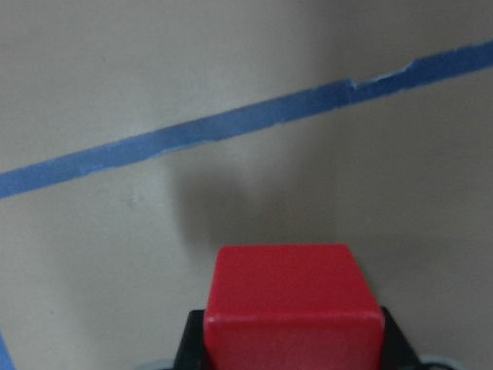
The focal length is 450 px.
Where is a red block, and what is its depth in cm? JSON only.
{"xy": [293, 320], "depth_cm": 12.5}
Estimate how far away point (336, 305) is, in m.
0.13
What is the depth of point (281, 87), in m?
0.17
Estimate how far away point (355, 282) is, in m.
0.14
